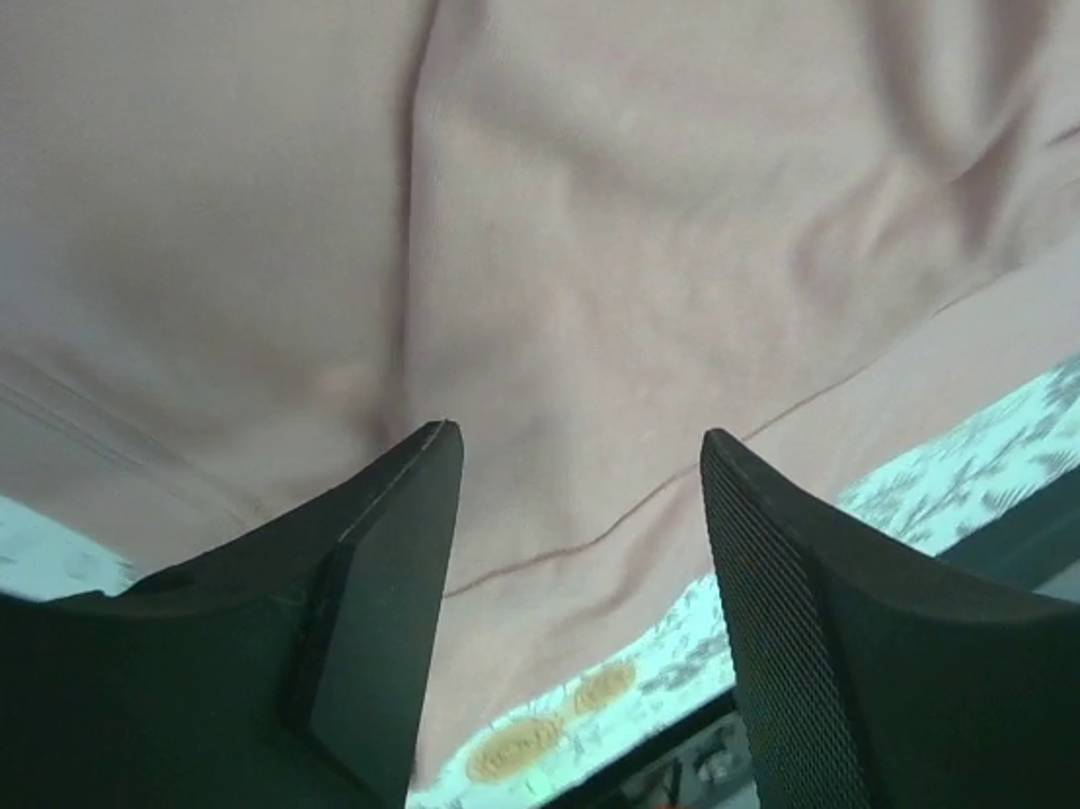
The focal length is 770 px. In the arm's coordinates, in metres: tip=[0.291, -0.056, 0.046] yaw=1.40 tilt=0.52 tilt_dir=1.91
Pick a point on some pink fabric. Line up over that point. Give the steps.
Pink fabric: pixel (593, 170)
Spot straight below the gripper: (495, 328)
Gap right in the picture ≈ 0.025 m
Gap up in the picture ≈ 0.035 m
Picture right, in the arm's axes = (cos(yaw), sin(yaw)) = (cos(1.40), sin(1.40)) = (0.170, 0.985)
Picture up, in the arm's axes = (-sin(yaw), cos(yaw)) = (-0.985, 0.170)
Move = gap right * picture right + gap up * picture up = 0.025 * (0.170, 0.985) + 0.035 * (-0.985, 0.170) = (-0.030, 0.031) m
Target = tip + move = (0.291, -0.056) + (-0.030, 0.031) = (0.261, -0.025) m
Distance to move = sqrt((-0.030)^2 + 0.031^2) = 0.043 m
Lined up before moving (within 0.02 m)? 0.043 >= 0.02, so no
